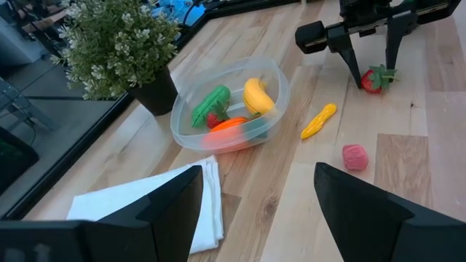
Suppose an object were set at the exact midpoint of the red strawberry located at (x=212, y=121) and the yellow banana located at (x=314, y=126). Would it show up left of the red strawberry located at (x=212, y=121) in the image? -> no
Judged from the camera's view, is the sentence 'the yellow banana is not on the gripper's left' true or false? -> true
